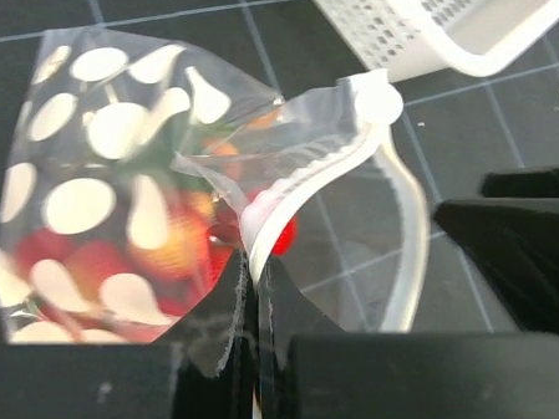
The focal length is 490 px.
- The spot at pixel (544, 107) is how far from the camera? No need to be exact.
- Approximately 47 centimetres.
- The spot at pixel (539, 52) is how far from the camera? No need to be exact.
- Approximately 48 centimetres.
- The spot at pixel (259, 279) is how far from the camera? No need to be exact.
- Approximately 12 centimetres.
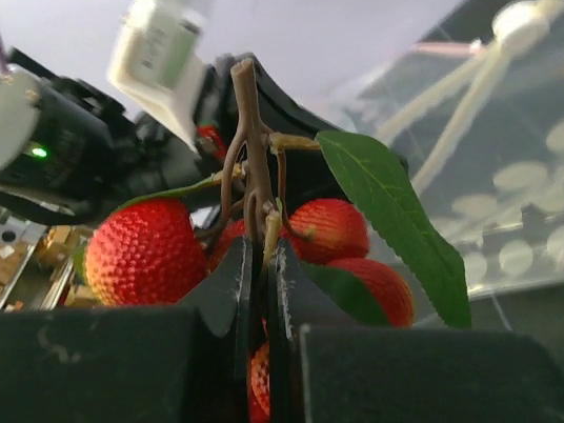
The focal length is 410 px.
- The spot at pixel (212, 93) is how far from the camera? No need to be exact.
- Approximately 21 centimetres.
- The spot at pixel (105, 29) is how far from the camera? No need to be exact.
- Approximately 62 centimetres.
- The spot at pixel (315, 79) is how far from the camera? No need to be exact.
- Approximately 73 centimetres.
